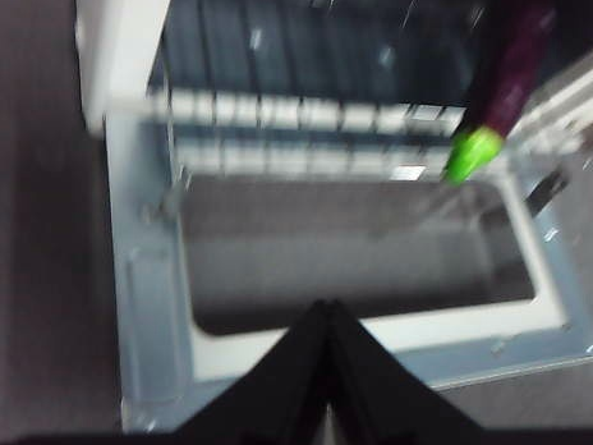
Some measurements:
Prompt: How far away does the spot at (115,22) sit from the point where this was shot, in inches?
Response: 8.9 inches.

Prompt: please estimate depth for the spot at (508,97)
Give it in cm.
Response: 31.9 centimetres.

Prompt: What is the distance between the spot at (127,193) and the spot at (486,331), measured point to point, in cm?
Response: 21.7 centimetres.

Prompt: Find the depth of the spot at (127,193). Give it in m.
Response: 0.293 metres.

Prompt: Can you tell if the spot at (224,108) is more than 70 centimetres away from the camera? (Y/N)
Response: N.

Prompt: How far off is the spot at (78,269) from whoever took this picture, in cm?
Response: 31.8 centimetres.

